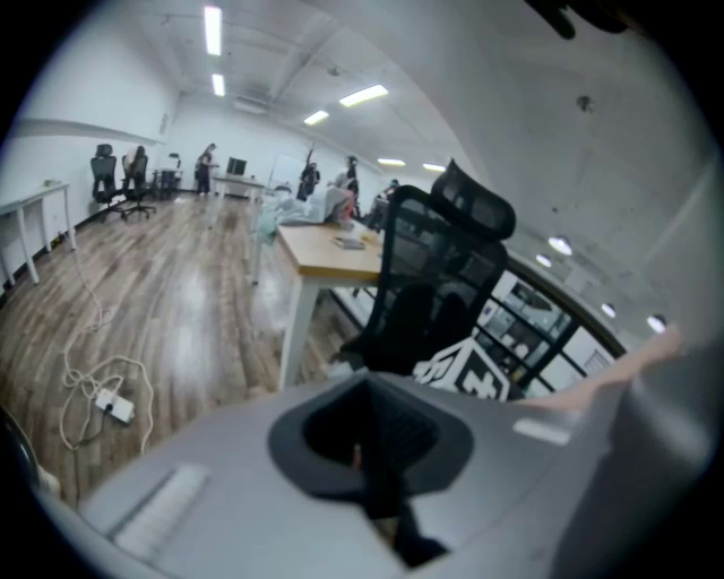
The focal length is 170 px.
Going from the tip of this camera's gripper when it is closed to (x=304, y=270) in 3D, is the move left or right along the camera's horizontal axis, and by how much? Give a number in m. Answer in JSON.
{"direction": "left", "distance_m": 0.130}

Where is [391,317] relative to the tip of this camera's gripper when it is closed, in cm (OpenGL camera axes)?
(7.8, -2.8, -38.0)

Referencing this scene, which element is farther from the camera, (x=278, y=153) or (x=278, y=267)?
(x=278, y=153)

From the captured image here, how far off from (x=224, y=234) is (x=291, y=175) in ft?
11.058

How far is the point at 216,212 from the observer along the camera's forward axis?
2.622 metres

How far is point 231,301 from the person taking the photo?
3.599 ft

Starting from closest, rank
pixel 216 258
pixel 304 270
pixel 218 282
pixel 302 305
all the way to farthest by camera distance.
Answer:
pixel 304 270, pixel 302 305, pixel 218 282, pixel 216 258

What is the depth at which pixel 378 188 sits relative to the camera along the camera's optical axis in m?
5.280

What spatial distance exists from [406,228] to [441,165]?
529.8cm

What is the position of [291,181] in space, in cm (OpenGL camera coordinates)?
(-208.4, 315.7, -425.1)

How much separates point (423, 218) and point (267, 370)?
100.8 cm

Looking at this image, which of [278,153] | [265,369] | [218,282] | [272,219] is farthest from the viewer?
[278,153]

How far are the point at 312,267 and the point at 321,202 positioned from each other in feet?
1.913

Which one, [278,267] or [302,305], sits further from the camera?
[278,267]

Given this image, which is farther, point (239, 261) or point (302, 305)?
point (239, 261)

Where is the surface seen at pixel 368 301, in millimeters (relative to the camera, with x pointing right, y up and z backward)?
(54, -120, -1697)

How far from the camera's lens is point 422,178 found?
16.119 feet

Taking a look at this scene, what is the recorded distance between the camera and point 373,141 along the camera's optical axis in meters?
3.995

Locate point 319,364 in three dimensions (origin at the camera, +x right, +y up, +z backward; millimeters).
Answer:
(-265, -464, -976)

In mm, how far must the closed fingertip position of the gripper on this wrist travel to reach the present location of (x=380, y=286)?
354

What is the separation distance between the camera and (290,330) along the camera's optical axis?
1.517 ft

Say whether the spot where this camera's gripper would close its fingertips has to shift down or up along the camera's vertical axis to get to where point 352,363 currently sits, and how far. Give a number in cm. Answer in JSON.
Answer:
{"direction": "down", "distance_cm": 8.9}

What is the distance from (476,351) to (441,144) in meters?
4.889

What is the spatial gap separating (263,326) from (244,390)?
1.546 feet

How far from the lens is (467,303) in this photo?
0.556 m

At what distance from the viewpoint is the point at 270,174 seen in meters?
3.976

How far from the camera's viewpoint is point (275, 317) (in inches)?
45.77
